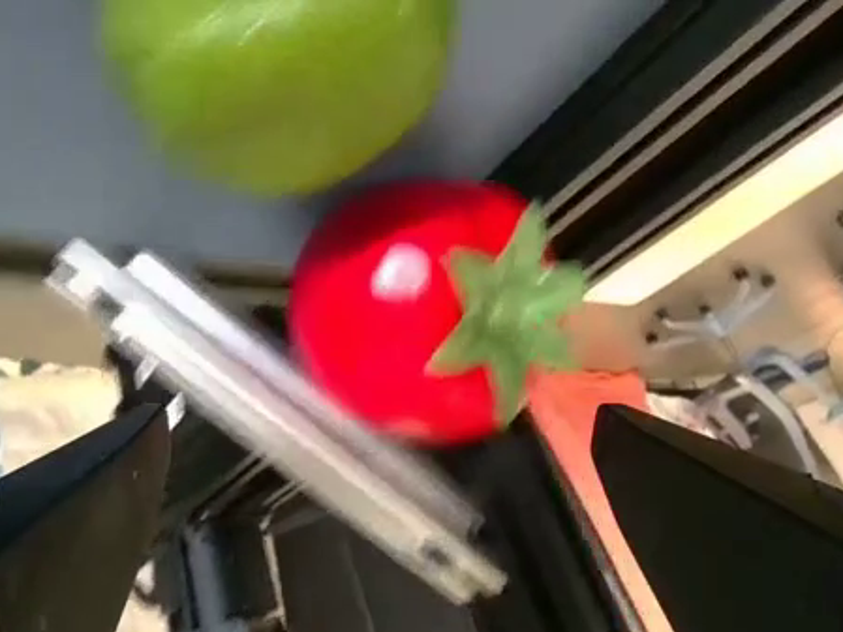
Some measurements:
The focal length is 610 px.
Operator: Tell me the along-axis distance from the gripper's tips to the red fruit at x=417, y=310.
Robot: Approximately 1.9 inches
